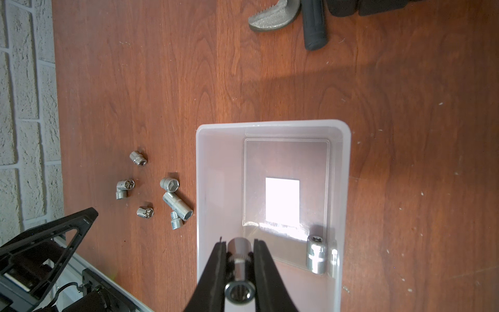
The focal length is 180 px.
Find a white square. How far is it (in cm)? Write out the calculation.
Position in the image: (282, 199)
Edge pixels: (282, 179), (282, 224)
Apparent size = 224 - 179 = 45 px
True size ≈ 4.5 cm
Distance from the camera = focal length × true size / apparent size = 180 × 4.5 / 45 = 18.0 cm
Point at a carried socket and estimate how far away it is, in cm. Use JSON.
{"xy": [239, 270], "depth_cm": 7.3}
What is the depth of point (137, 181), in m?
0.316
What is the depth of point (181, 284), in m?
0.274
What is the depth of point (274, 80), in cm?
18.4
